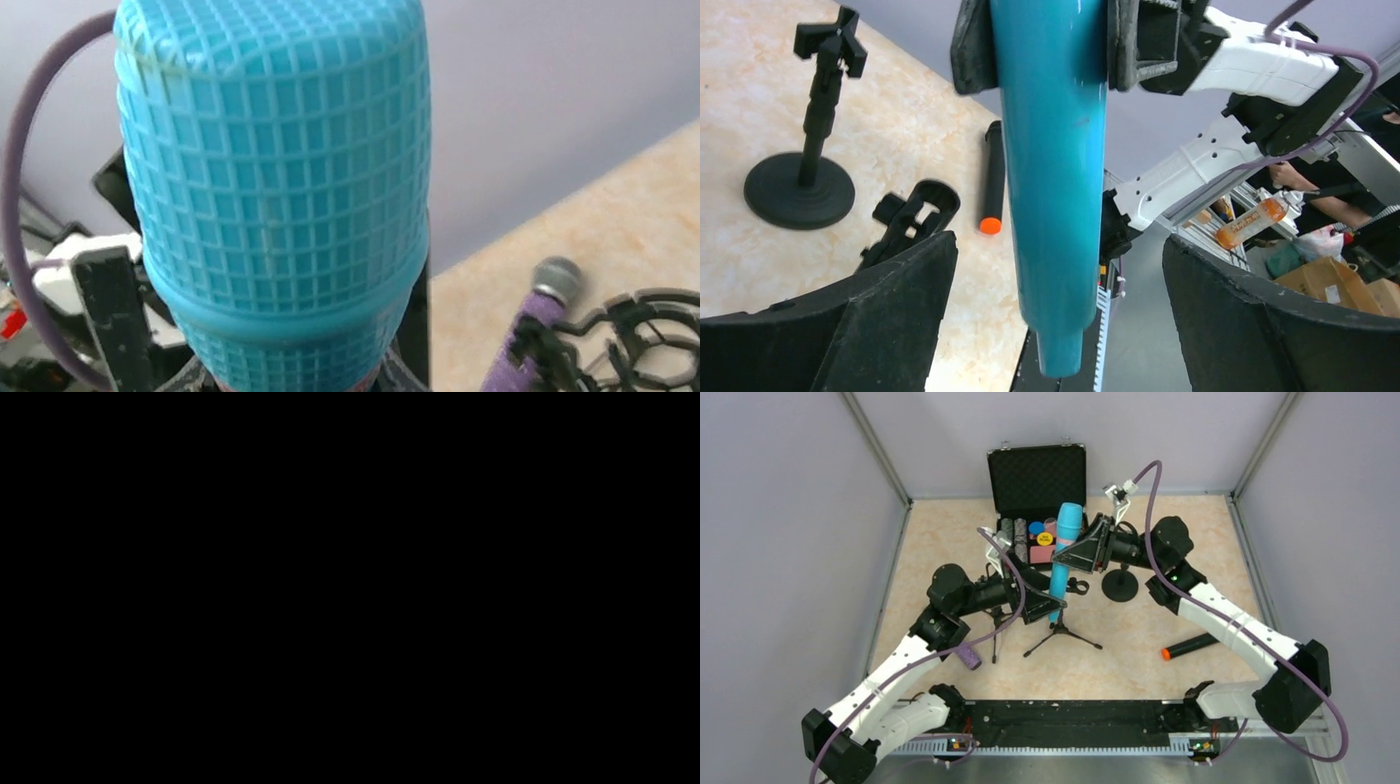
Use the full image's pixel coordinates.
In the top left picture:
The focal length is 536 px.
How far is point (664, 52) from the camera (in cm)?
64.5
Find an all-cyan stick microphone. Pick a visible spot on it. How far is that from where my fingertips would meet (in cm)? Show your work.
Where the fingertips would meet: at (303, 347), depth ~ 14.9 cm
All-cyan stick microphone: at (269, 196), depth ~ 6.5 cm
Forward = object depth - fingertip depth = 6.5 - 14.9 = -8.4 cm
Right of the fingertips ~ -0.2 cm
Down from the fingertips ~ -3.0 cm
Total distance = sqrt(forward**2 + right**2 + down**2) = sqrt((-8.4)**2 + (-0.2)**2 + (-3.0)**2) = 8.9 cm
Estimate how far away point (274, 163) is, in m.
0.062
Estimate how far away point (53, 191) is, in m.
0.751
